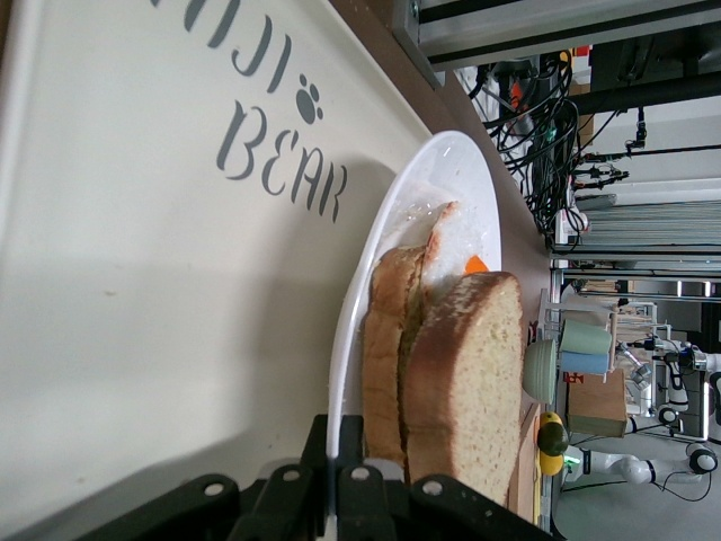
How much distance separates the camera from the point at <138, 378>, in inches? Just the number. 4.8
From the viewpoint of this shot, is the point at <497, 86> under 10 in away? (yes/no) No
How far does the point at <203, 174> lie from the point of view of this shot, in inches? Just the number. 5.6
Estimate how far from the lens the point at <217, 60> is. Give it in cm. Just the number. 14.5
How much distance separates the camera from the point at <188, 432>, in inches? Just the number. 5.4
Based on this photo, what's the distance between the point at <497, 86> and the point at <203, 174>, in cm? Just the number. 51.5
